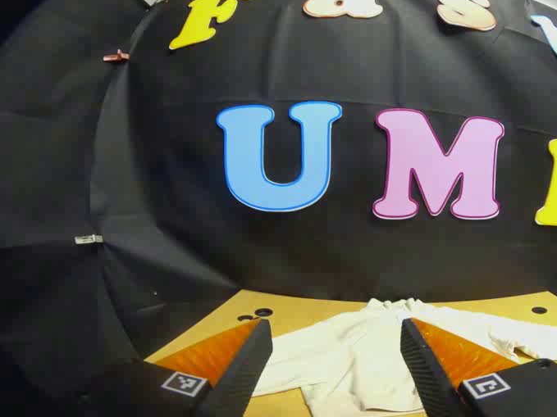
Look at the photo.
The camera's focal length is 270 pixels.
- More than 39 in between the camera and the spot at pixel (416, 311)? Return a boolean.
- False
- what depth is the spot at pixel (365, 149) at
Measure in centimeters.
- 59.5 cm.
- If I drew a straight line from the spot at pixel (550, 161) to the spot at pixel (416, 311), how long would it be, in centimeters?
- 64.1 cm.
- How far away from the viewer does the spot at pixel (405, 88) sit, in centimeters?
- 54.2 cm.
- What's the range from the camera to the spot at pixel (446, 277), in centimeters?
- 60.1 cm.
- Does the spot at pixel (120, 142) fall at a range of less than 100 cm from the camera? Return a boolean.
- True
